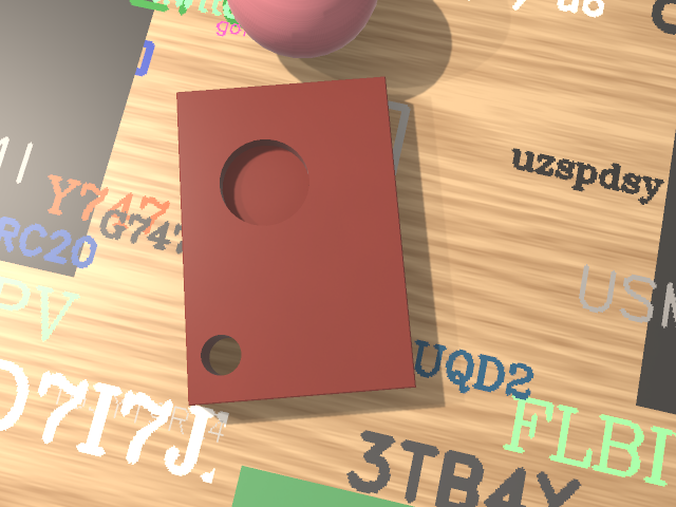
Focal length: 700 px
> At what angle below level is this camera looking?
79 deg
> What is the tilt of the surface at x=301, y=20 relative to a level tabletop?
63 deg
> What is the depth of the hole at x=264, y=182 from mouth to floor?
8 mm
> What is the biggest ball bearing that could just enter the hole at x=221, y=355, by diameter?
16 mm
